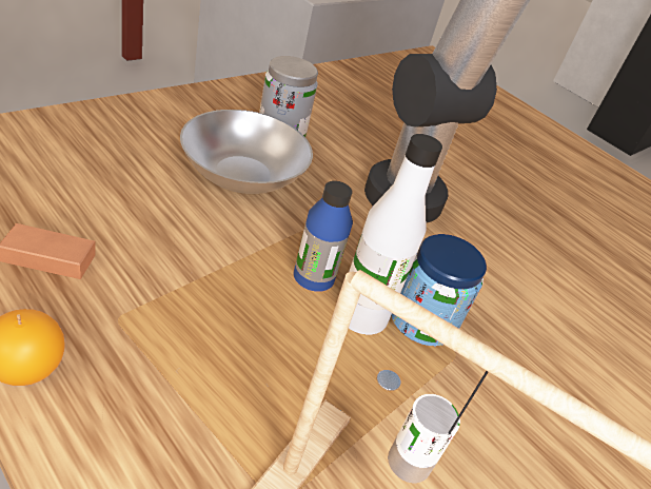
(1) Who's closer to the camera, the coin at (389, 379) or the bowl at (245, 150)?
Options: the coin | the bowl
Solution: the coin
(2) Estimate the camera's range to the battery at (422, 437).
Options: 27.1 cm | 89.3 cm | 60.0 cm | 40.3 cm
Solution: 40.3 cm
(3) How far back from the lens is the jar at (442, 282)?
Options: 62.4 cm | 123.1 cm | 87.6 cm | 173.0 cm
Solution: 62.4 cm
